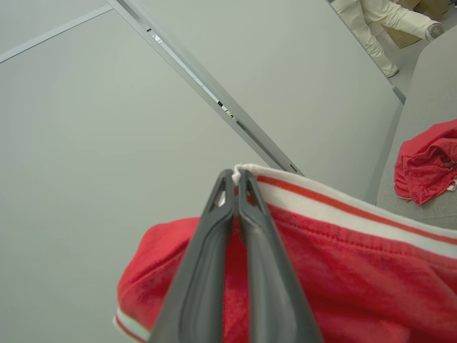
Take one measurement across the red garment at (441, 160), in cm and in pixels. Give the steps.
True size ≈ 12.9 cm
Endpoints: (425, 131), (455, 184)
Size in pixels = √((455 − 425)² + (184 − 131)²) = 61 px
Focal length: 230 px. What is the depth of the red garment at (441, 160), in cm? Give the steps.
Distance = focal length × true size / size in pixels = 230 × 12.9 / 61 = 48.6 cm
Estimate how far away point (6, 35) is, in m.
0.470
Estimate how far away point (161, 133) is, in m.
0.616
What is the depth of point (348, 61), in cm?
109.5
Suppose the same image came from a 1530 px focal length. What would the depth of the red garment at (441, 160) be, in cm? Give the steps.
Distance = focal length × true size / size in pixels = 1530 × 12.9 / 61 = 323.6 cm
